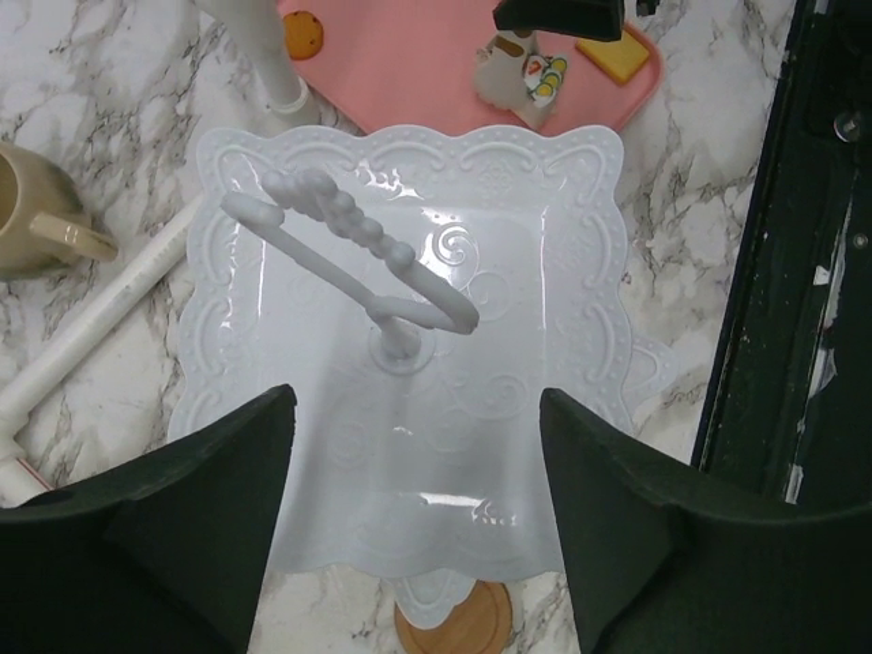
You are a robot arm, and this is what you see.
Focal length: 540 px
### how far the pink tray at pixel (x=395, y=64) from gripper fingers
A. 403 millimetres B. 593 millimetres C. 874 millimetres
A

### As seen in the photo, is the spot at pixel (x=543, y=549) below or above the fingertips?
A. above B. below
B

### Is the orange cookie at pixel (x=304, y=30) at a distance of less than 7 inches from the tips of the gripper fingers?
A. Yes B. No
B

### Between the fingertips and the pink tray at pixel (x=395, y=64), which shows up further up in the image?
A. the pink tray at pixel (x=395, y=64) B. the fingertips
A

